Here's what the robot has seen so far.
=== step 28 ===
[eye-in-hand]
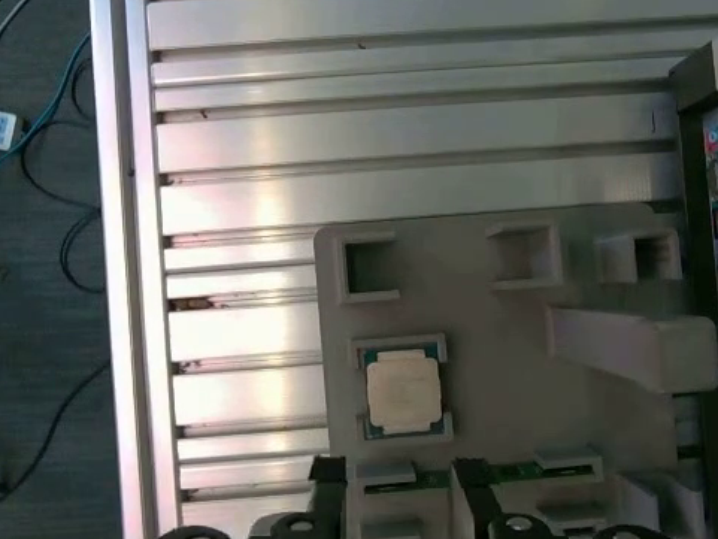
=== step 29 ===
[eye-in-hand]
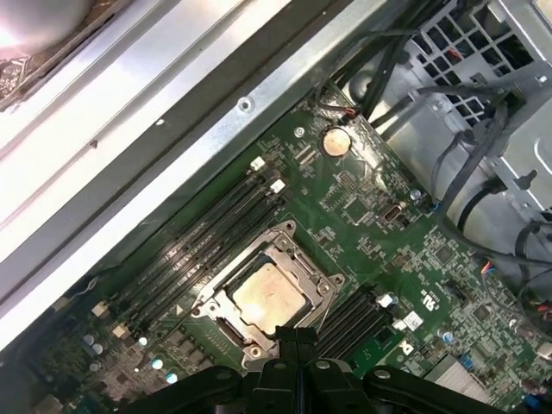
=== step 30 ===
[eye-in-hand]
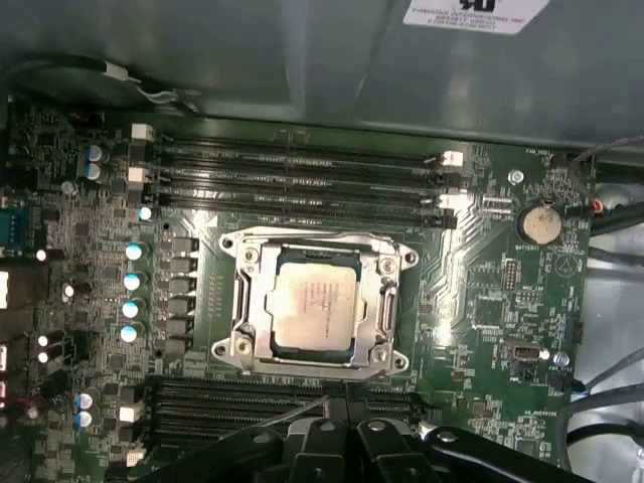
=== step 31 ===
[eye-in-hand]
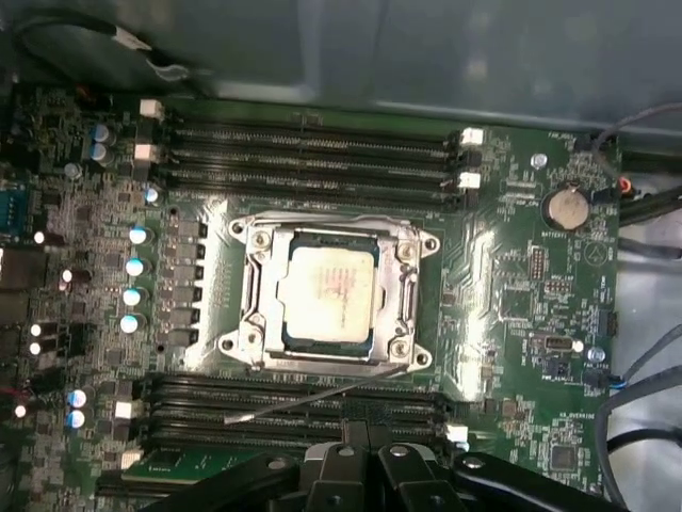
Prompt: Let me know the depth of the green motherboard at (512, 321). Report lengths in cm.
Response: Approximately 21.1 cm

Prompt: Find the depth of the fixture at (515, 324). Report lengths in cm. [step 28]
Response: Approximately 36.9 cm

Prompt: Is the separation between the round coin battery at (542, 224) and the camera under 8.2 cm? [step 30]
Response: No

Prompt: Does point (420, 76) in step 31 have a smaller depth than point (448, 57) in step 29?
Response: Yes

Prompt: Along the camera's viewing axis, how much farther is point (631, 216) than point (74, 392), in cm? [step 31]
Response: Approximately 3.2 cm

